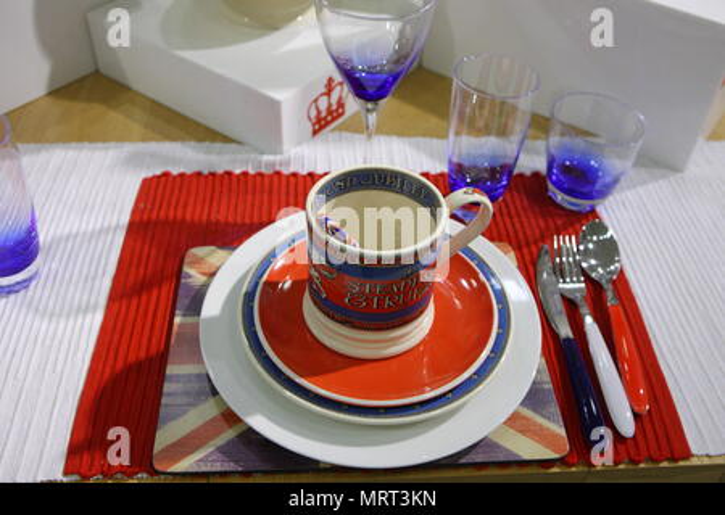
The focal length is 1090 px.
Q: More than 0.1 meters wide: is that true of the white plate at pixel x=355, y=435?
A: yep
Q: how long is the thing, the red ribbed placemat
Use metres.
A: 0.461 meters
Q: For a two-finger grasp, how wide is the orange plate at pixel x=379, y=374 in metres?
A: 0.171 meters
